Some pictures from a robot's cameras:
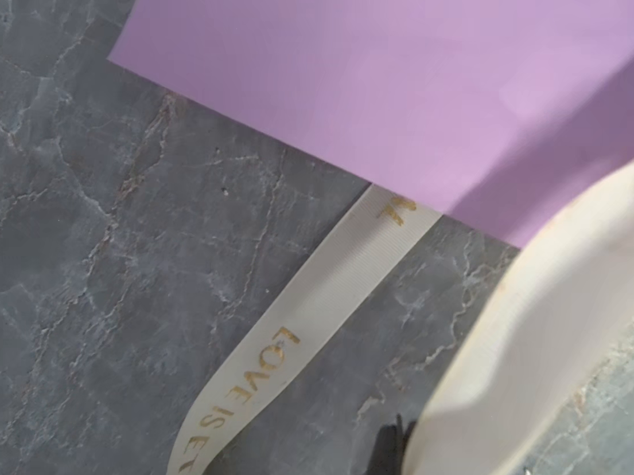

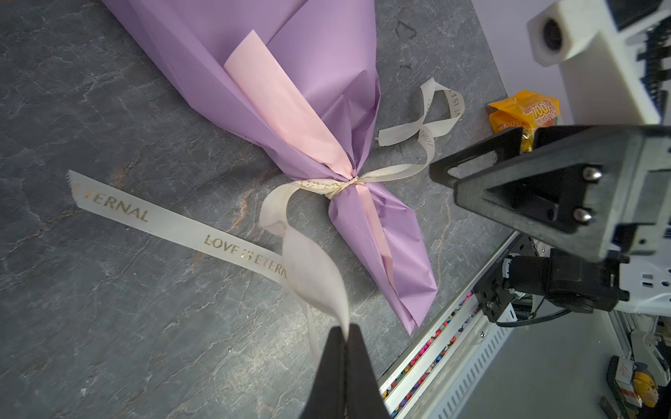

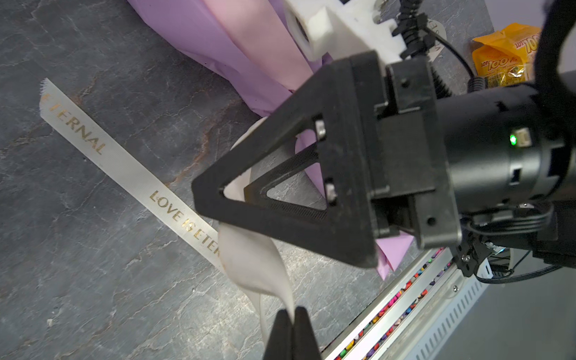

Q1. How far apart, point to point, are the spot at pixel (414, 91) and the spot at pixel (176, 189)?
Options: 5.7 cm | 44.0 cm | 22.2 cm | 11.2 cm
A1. 22.2 cm

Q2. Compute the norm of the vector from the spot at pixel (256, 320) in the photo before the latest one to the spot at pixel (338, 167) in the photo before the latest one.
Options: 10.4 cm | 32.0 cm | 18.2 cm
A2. 18.2 cm

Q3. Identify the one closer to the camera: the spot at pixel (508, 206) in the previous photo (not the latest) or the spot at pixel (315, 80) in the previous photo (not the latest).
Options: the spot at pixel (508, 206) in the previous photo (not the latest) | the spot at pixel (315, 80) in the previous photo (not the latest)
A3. the spot at pixel (508, 206) in the previous photo (not the latest)

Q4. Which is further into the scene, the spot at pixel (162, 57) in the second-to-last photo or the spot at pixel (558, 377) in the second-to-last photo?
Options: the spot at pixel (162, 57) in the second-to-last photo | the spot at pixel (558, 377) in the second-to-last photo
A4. the spot at pixel (558, 377) in the second-to-last photo

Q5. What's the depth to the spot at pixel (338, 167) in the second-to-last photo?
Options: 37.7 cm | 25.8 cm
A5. 25.8 cm

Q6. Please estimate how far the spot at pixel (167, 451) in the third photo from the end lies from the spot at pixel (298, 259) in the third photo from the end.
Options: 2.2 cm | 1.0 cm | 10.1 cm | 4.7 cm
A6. 10.1 cm

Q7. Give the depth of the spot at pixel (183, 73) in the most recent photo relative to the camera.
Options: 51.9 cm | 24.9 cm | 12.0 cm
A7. 24.9 cm

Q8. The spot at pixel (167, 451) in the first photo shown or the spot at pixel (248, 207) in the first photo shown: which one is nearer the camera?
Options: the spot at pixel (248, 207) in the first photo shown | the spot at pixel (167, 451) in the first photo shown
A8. the spot at pixel (248, 207) in the first photo shown

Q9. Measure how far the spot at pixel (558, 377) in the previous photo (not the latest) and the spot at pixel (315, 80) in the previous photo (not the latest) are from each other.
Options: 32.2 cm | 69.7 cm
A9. 69.7 cm

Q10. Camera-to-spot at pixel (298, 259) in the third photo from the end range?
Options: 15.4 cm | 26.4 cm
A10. 15.4 cm

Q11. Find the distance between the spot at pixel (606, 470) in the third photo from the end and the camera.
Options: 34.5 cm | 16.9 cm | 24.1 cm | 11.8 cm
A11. 11.8 cm

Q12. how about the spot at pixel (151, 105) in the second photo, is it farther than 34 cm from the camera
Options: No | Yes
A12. No

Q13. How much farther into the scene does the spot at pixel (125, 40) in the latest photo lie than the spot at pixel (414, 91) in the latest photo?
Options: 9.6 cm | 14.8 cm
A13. 14.8 cm

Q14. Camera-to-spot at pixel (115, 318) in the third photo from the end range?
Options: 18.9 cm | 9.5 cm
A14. 18.9 cm

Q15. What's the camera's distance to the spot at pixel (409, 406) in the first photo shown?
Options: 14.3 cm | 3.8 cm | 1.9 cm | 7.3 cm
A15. 14.3 cm

